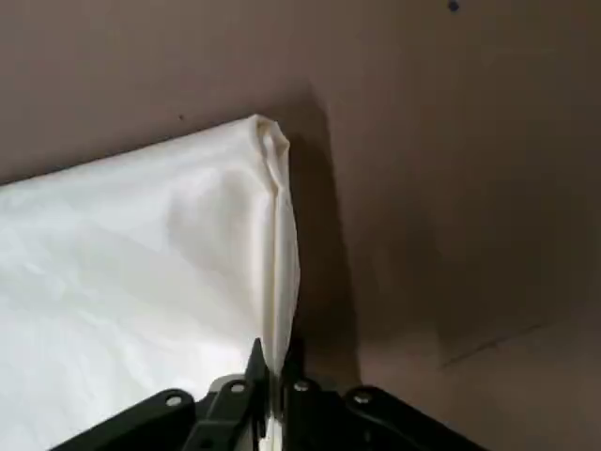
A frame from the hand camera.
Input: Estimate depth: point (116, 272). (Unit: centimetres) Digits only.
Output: 16.0
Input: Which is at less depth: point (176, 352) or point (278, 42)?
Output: point (278, 42)
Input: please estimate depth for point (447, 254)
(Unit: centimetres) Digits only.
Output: 12.5
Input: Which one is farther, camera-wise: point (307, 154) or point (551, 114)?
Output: point (307, 154)
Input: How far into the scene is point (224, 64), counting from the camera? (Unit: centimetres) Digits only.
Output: 13.3
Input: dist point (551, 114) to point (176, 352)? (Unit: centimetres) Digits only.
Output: 17.0
